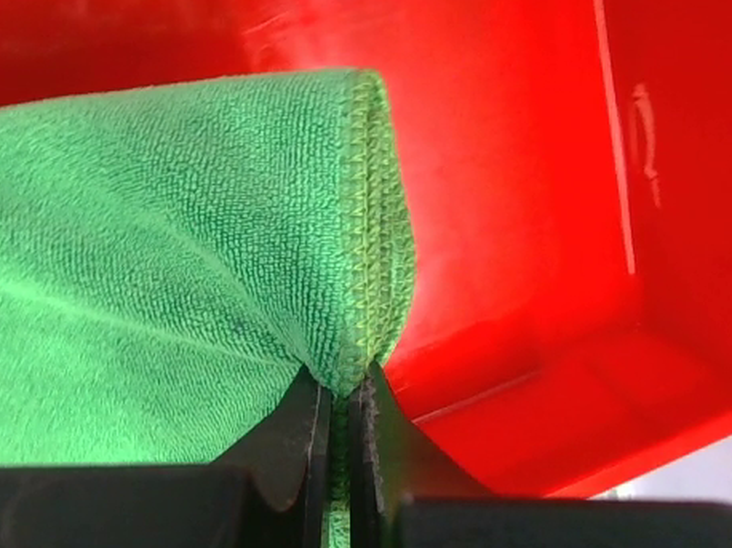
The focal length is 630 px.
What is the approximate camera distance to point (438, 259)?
0.980 ft

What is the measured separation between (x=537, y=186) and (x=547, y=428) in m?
0.115

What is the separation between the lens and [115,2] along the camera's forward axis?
23.0 cm

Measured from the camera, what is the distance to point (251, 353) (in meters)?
0.143

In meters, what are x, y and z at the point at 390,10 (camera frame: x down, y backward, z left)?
(-0.106, -0.255, -0.010)

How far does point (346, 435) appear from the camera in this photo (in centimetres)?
10.2

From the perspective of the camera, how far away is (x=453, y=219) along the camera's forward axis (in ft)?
0.960

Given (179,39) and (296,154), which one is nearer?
(296,154)

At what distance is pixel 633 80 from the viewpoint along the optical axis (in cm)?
28.4

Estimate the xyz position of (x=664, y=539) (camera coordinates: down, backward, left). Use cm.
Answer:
(1.4, -3.2, -1.5)

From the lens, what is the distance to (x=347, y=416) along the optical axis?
0.103m

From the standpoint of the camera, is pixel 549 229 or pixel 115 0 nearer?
pixel 115 0

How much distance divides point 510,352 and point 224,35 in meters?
0.204

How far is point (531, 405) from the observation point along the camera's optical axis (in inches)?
12.09

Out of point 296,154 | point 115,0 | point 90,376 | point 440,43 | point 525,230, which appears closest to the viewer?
point 296,154

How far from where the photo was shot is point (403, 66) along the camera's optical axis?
264 millimetres

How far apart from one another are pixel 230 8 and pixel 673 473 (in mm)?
382

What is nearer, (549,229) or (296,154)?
(296,154)

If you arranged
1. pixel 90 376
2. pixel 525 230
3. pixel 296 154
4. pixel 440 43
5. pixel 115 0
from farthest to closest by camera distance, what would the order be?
pixel 525 230
pixel 440 43
pixel 115 0
pixel 90 376
pixel 296 154

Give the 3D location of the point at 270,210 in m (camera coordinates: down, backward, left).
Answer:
(-0.013, -0.132, 0.020)

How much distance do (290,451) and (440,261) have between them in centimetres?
22.1

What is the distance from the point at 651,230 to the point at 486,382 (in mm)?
111

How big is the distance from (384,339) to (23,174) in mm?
97
